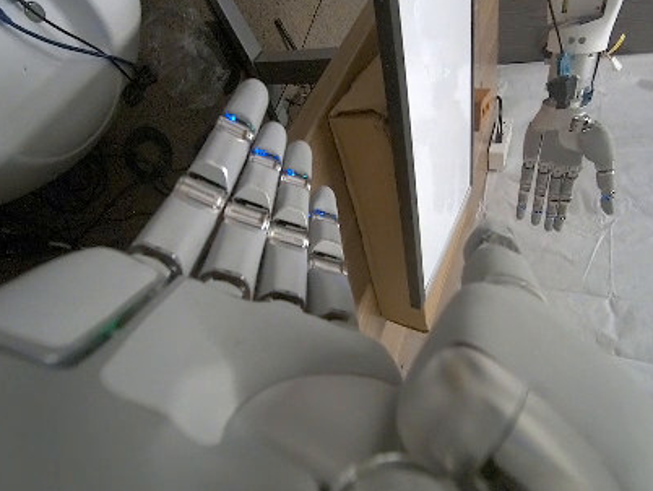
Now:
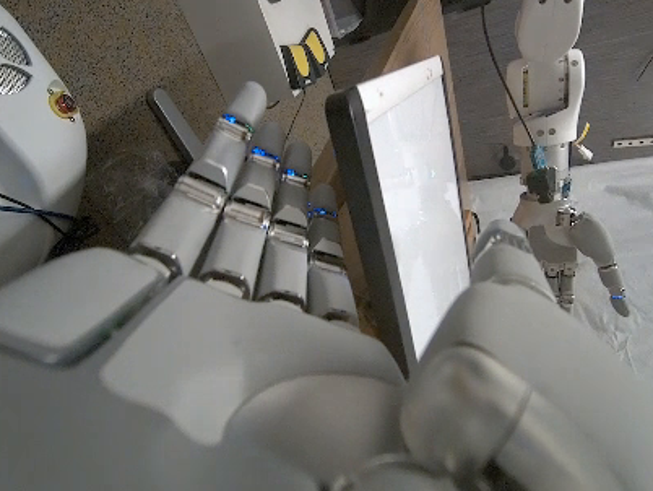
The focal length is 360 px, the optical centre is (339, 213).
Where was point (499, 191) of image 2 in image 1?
[530, 76]
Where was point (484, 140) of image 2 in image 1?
[529, 22]
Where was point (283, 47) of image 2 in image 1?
out of view
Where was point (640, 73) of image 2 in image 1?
out of view
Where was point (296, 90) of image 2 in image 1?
out of view
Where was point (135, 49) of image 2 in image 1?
out of view
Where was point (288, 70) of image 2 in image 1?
out of view
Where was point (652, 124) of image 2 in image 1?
out of view
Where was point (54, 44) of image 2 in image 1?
out of view
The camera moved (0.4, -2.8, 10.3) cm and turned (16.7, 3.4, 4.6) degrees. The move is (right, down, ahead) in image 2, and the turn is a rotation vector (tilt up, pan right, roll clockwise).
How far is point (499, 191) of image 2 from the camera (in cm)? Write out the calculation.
Match in image 1: (530, 76)
Lens distortion: small, but non-square pixels can throw off triangulation
Depth: about 116.7 cm
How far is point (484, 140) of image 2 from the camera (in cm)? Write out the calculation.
Match in image 1: (529, 22)
Lens distortion: small, but non-square pixels can throw off triangulation
Depth: about 211.8 cm
